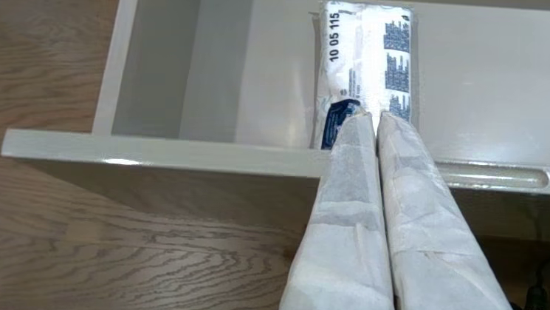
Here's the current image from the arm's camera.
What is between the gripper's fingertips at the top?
It is a white plastic packet with dark blue printing.
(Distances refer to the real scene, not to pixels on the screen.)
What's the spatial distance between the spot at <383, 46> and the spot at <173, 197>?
266mm
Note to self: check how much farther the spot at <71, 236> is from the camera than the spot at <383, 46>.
444mm
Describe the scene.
Two gripper fingers covered in a pale, wrinkled material reach over an open, light-colored drawer. A printed packet is at their tips, and the drawer is otherwise mostly empty. Brown wood-grain flooring shows on the left.
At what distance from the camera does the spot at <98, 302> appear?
910mm
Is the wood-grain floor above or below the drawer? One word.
Below
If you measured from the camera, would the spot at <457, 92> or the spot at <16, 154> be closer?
The spot at <16, 154>
